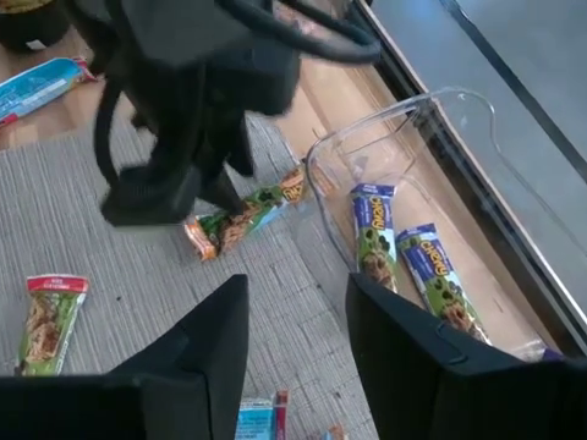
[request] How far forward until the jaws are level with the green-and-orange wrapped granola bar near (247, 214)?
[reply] 23.1 cm.
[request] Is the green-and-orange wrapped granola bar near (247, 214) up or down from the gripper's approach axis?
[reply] Down.
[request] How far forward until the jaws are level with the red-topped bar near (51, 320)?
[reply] 14.9 cm.
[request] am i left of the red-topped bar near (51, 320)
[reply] No.
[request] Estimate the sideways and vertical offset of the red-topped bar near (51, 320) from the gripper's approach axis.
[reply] 16.1 cm left / 11.3 cm down.
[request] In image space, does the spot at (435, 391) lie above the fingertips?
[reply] No.
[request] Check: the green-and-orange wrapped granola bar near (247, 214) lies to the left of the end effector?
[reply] Yes.
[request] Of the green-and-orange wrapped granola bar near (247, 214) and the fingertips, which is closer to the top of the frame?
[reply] The green-and-orange wrapped granola bar near (247, 214).
